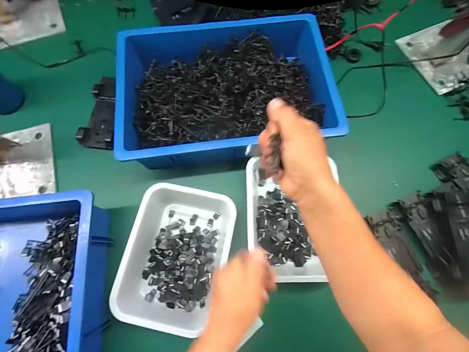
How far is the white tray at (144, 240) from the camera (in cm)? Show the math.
Endpoints: (198, 189), (151, 329)
Physical size ≈ 29.1 cm
Apparent size = √((198 − 151)² + (329 − 189)²) = 148 px
Focal length ≈ 230 px
Distance = focal length × physical size / apparent size = 230 × 29.1 / 148 = 45.2 cm
